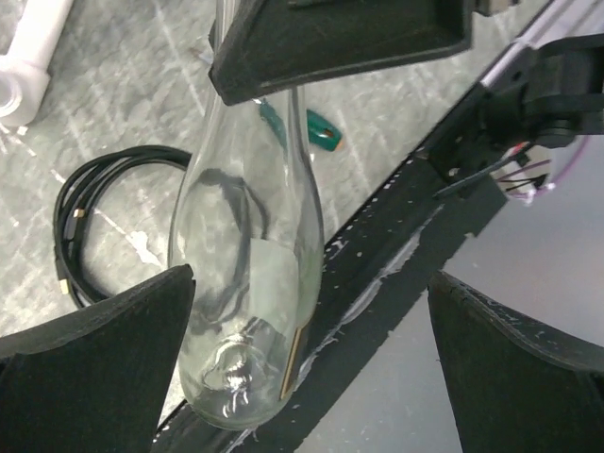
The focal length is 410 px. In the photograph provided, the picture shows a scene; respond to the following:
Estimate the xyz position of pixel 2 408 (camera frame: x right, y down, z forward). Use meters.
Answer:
(-0.046, 0.028, 0.065)

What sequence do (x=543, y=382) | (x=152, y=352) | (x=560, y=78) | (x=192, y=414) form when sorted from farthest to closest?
(x=192, y=414)
(x=560, y=78)
(x=152, y=352)
(x=543, y=382)

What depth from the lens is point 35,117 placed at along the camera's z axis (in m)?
0.345

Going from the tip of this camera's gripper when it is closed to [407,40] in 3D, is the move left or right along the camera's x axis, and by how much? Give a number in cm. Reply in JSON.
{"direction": "right", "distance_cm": 2.9}

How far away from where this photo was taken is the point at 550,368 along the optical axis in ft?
0.217

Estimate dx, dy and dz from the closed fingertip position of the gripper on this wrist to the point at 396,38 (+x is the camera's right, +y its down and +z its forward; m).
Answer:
(0.026, -0.076, -0.025)

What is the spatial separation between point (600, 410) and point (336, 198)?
1.202 feet

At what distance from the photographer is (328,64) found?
5.07 inches

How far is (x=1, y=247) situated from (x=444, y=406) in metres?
0.462

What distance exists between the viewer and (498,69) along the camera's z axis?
465 mm

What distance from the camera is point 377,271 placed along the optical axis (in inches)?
16.84

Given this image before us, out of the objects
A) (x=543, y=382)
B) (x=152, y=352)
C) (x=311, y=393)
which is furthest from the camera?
(x=311, y=393)

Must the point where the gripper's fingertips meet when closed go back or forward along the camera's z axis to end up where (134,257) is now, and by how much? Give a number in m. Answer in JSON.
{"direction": "forward", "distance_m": 0.218}

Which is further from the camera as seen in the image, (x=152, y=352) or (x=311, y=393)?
(x=311, y=393)

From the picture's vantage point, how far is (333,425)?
1.371 feet

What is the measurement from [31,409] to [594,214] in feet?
2.022

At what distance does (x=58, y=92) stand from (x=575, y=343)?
39.7 centimetres

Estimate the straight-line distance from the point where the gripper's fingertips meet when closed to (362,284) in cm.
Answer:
28.4

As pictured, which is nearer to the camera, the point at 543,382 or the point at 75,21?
the point at 543,382

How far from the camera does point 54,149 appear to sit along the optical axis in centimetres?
34.9

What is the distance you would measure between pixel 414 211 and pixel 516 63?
0.223 metres

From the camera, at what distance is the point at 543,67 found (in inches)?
13.58

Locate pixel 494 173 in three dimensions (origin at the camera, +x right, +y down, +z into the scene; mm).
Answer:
(227, -63, 465)

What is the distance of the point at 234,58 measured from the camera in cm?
12.5

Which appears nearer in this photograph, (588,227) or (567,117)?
(567,117)

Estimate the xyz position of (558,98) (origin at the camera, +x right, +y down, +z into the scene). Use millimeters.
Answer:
(217, -108, 330)

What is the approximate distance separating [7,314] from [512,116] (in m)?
0.489
